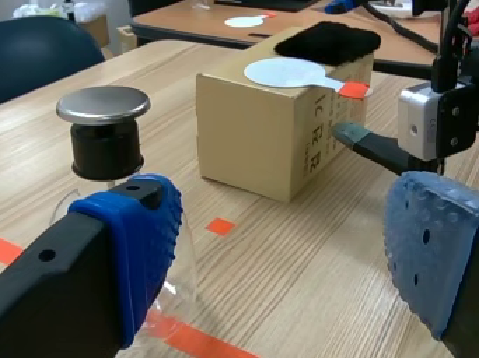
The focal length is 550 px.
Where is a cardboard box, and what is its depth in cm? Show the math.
Location: (265, 137)
Opposite edges: (218, 66), (316, 174)
Apparent size = sqrt((316 - 218)^2 + (174 - 66)^2) = 146 px
True size: about 13.4 cm
Depth = focal length * true size / apparent size = 550 * 13.4 / 146 = 50.5 cm
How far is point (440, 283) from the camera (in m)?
0.115
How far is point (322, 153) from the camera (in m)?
0.521
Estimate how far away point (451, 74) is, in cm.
35.4
